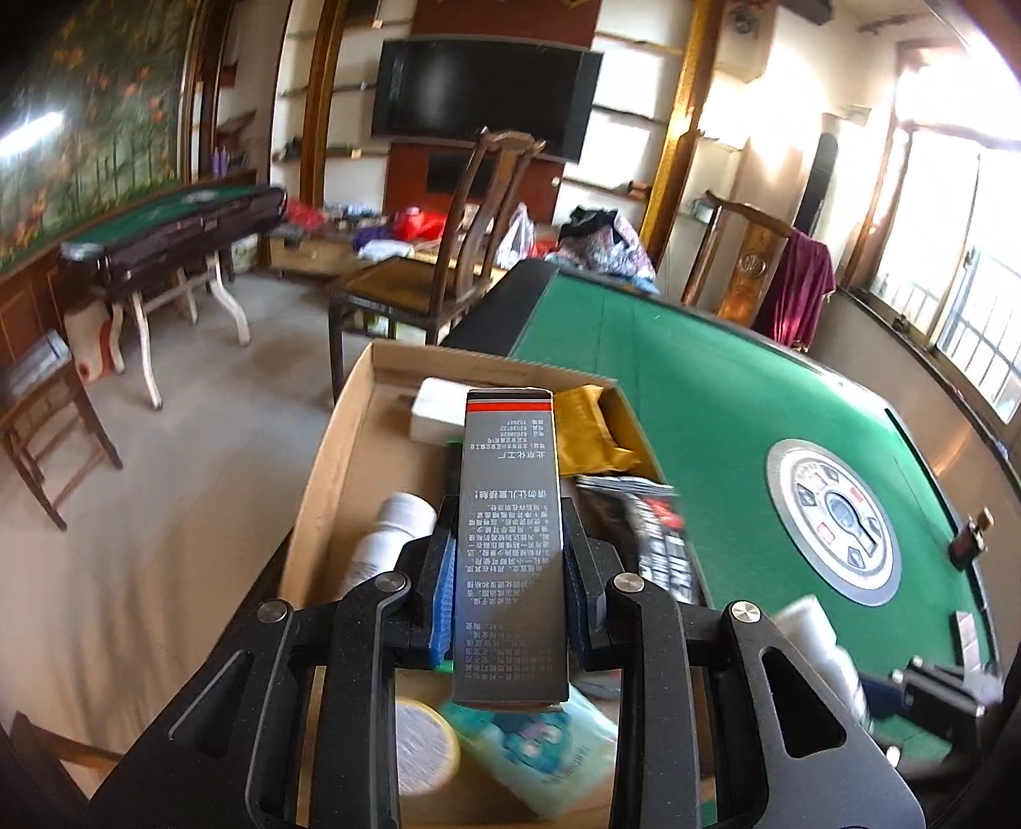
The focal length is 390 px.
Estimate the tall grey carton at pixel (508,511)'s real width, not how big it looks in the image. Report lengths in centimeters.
2.6 cm

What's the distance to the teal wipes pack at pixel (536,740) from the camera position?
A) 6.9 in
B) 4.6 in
B

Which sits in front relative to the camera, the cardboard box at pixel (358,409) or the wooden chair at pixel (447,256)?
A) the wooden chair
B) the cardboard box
B

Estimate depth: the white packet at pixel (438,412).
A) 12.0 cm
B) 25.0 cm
B

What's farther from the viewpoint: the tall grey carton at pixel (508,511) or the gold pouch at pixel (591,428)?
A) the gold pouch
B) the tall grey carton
A

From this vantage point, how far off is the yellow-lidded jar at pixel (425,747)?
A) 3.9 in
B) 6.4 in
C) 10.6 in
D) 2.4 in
A

